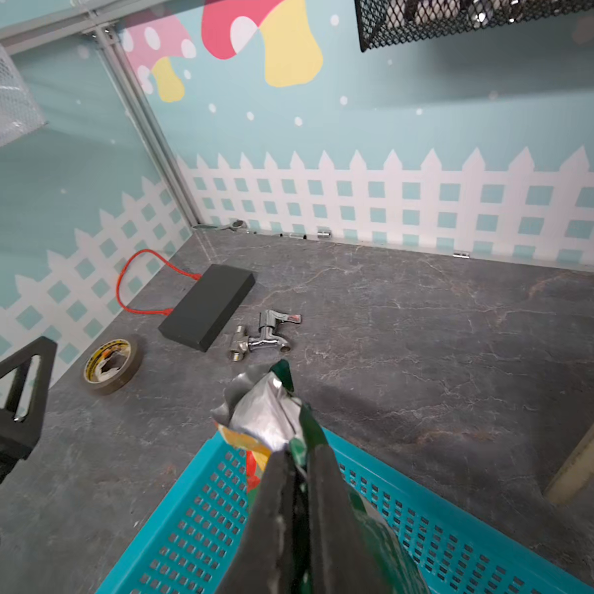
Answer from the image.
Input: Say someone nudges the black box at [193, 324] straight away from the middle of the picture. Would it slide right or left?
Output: left
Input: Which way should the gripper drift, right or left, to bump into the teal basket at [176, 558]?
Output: left
